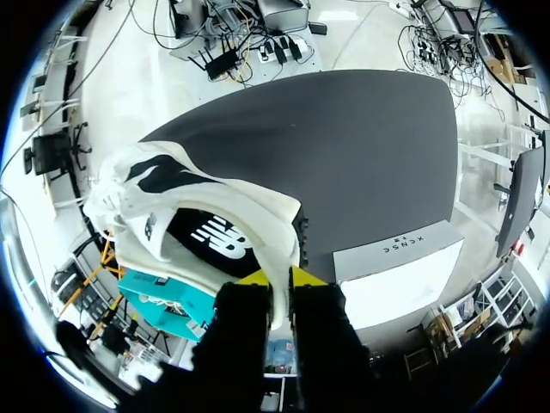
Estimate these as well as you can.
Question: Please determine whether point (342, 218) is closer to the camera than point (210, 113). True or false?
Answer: False.

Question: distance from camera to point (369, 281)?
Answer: 13.5 inches.

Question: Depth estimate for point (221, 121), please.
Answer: 13.4 inches.

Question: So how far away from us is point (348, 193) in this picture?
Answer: 14.7 inches.

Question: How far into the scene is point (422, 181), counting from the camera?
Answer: 13.4 inches.

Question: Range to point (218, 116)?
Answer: 13.2 inches.

